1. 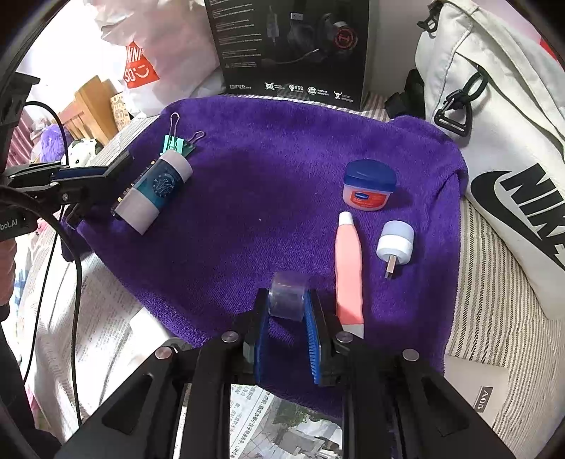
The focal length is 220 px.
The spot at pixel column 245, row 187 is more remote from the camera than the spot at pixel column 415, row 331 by 3.0 inches.
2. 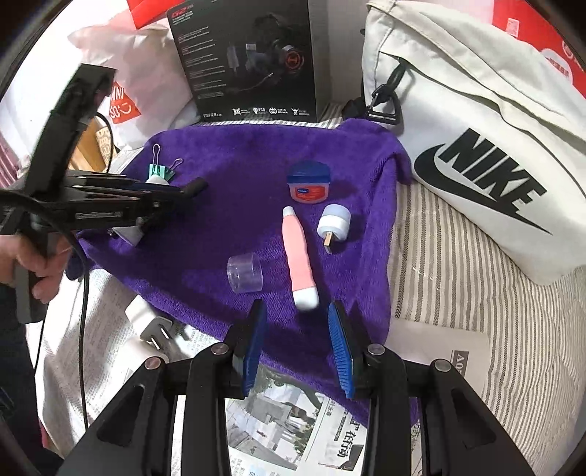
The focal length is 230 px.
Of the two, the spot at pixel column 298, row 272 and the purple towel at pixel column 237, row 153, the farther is the purple towel at pixel column 237, row 153.
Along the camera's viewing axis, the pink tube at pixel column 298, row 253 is 6.3 inches out.
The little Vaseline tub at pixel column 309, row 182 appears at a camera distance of 6.9 inches.
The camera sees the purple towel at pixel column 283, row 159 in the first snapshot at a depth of 7.4 inches.
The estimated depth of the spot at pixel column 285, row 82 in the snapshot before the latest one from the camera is 9.3 inches.
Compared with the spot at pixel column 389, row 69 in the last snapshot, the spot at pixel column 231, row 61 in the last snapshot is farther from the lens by 3.4 inches.
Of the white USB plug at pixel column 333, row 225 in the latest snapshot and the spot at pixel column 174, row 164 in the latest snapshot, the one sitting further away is the spot at pixel column 174, row 164 in the latest snapshot.
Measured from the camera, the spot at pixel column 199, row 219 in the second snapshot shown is 8.0 inches away.
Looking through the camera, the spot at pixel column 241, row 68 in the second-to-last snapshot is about 9.2 inches away.
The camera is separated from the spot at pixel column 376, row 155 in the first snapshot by 6.7 inches.
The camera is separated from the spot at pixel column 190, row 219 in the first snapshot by 6.6 inches.
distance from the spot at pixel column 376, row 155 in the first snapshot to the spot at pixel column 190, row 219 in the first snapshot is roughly 6.7 inches
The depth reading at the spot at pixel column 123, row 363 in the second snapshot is 5.4 inches.
